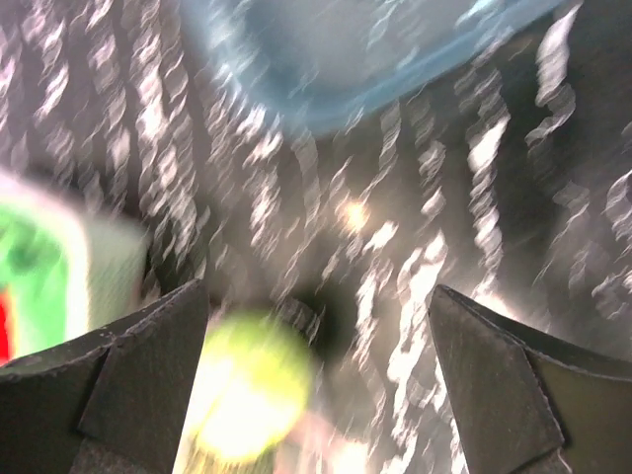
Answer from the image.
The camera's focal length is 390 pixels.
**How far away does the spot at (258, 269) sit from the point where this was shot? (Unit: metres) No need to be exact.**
The spot at (258, 269) lies at roughly 0.37 meters from the camera.

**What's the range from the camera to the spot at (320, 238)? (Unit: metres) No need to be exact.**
The spot at (320, 238) is at a depth of 0.33 meters.

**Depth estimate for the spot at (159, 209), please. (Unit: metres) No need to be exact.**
The z-distance from the camera to the spot at (159, 209) is 0.41 meters.

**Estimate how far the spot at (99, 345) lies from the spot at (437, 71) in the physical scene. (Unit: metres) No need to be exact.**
Measured in 3D, the distance from the spot at (437, 71) to the spot at (99, 345) is 0.27 meters.

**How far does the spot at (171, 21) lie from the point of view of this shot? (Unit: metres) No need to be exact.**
The range from the camera to the spot at (171, 21) is 0.36 meters.

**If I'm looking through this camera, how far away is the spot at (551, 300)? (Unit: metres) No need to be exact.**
The camera sees the spot at (551, 300) at a depth of 0.27 meters.

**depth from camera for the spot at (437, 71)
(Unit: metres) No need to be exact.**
The image puts the spot at (437, 71) at a depth of 0.27 meters.

